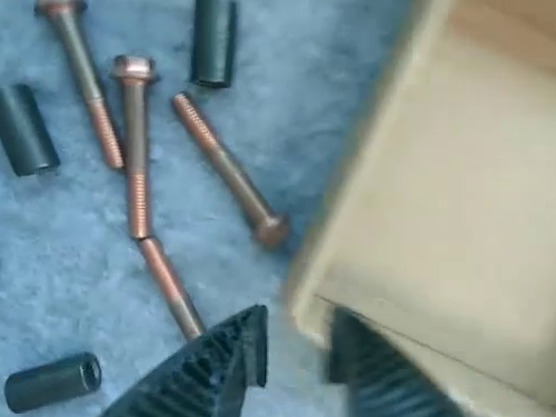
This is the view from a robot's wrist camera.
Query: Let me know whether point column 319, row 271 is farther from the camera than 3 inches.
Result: Yes.
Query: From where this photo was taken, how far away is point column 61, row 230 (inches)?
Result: I'd estimate 8.7 inches.
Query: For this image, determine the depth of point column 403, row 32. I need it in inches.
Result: It's about 8.4 inches away.
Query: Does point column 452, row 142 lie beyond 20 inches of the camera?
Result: No.
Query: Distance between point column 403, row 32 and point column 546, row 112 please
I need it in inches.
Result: They're about 2.9 inches apart.
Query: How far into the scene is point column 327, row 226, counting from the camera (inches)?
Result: Somewhere near 6.9 inches.
